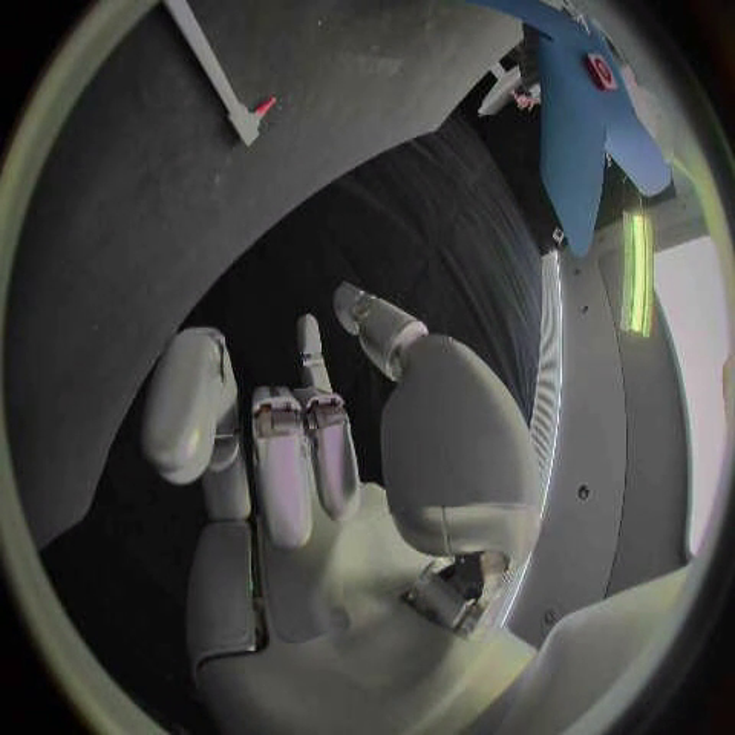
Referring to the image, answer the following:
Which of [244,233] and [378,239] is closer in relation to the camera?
[244,233]

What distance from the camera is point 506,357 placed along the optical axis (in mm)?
1231

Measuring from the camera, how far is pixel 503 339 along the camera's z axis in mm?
1222

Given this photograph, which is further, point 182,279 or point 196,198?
point 182,279

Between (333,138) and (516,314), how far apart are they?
5.585ft

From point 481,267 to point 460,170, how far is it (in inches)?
26.09

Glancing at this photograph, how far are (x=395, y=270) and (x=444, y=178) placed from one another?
32.11 inches

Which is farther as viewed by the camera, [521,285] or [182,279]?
[521,285]

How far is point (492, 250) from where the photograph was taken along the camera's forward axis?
125.6 cm

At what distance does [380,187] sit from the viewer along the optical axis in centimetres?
85.3

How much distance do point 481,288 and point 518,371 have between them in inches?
25.12

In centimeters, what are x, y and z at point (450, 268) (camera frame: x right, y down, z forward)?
(47.6, -42.0, 101.2)

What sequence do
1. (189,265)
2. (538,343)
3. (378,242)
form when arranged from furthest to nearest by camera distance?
1. (538,343)
2. (378,242)
3. (189,265)

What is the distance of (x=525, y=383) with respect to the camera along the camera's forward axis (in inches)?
54.42

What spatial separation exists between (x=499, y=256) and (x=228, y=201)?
5.720 ft

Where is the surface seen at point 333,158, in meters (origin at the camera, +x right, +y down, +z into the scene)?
(-0.048, -0.272, 0.272)

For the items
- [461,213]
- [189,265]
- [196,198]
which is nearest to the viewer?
[196,198]

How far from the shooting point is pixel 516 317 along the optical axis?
4.457 ft

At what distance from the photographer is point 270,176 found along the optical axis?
0.191 m

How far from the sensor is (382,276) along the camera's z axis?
31.56 inches

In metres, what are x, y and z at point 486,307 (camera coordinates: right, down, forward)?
(0.773, -0.296, 1.142)

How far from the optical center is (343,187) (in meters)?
0.766

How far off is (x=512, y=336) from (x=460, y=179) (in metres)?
0.995
